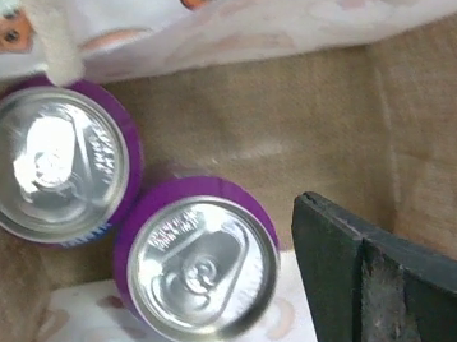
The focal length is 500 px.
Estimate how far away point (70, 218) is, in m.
0.176
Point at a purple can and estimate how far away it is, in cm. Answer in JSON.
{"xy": [55, 151], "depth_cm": 17.3}
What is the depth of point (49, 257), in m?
0.279
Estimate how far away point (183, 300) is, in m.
0.179
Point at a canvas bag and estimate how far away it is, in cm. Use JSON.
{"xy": [424, 128], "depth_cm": 24.5}
